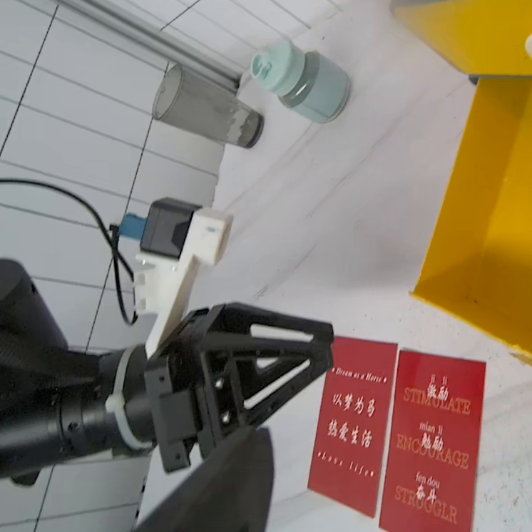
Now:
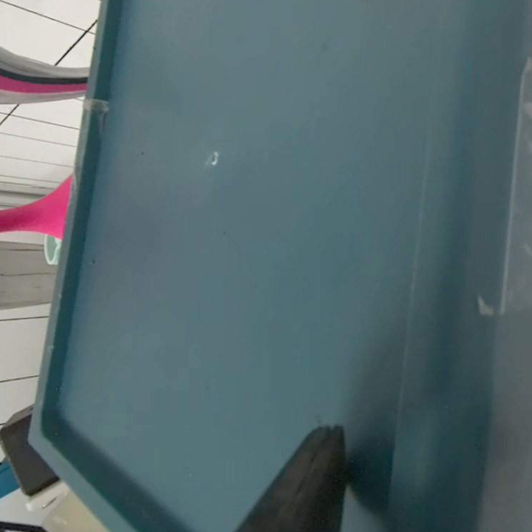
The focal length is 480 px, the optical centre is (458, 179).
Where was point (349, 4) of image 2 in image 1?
out of view
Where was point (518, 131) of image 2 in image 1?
out of view
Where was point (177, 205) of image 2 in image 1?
out of view
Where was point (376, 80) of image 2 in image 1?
out of view
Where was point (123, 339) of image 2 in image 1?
out of view
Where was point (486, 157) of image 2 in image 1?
out of view
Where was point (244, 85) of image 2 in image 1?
out of view
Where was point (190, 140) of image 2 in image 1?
out of view
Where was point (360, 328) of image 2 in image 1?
out of view
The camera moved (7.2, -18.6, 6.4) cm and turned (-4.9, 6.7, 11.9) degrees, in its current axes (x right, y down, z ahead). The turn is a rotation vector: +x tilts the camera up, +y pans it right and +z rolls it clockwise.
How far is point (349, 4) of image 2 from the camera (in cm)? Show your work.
Match in image 1: out of view, so can't triangulate
Depth: about 11.5 cm
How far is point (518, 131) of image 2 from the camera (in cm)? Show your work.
Match in image 1: out of view, so can't triangulate
Depth: about 9.0 cm
